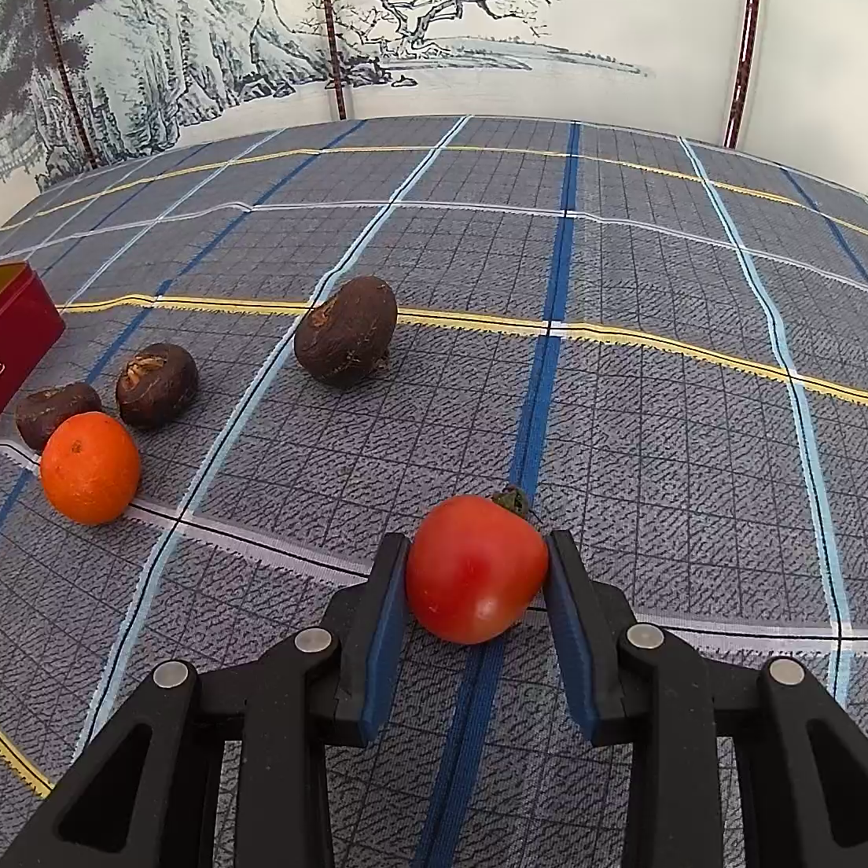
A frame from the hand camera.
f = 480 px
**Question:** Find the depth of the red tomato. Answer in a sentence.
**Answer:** Measured from the camera, the red tomato is 3.8 in away.

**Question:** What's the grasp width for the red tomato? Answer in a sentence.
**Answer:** The red tomato is approximately 1.1 in in width.

